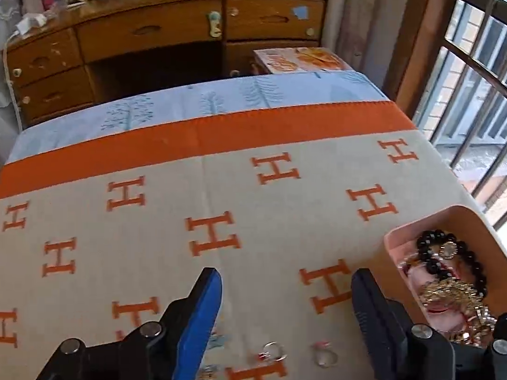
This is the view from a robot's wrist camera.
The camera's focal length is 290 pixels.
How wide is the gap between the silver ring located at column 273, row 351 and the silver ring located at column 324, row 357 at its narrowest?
0.02 m.

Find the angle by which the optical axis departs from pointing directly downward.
40 deg.

